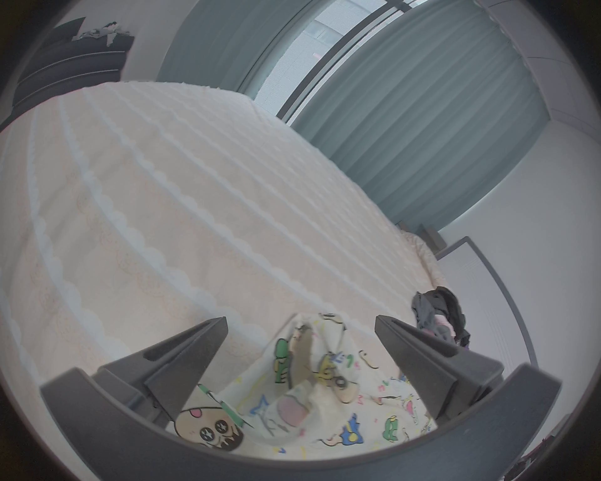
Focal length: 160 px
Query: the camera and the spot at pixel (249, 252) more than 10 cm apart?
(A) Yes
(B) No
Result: (A)
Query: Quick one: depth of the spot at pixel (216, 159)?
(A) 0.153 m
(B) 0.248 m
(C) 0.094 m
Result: (B)
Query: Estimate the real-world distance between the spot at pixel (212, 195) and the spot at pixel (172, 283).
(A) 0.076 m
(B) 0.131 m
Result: (B)
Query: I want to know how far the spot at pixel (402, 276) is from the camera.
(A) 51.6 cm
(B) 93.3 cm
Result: (A)
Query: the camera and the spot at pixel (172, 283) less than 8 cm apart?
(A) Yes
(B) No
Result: (B)
